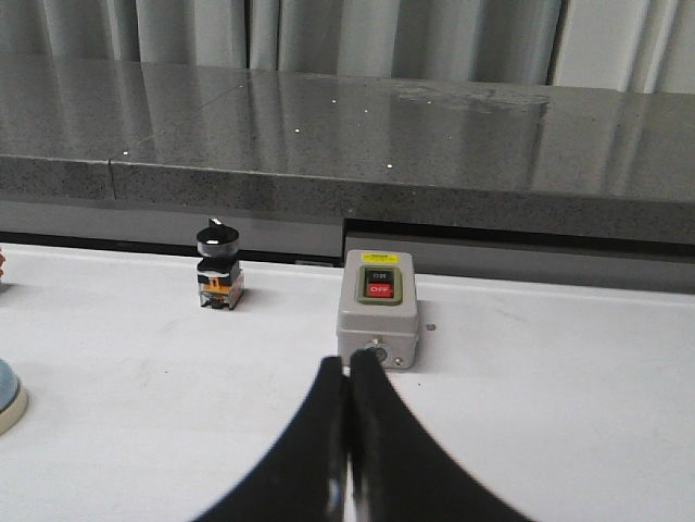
**Question:** What distance separates the spot at pixel [530, 207] from the grey switch box @ [378, 310]?
**Answer:** 19 cm

**Question:** How much larger is the depth of the grey switch box @ [378, 310] than that of the spot at pixel [452, 502]?
**Answer:** 32 cm

**Question:** Between the spot at pixel [231, 452] and the spot at pixel [589, 90], which is nearer the lens?
**Answer:** the spot at pixel [231, 452]

**Question:** which of the spot at pixel [691, 320] and the spot at pixel [454, 429] does the camera see from farther away
**Answer:** the spot at pixel [691, 320]

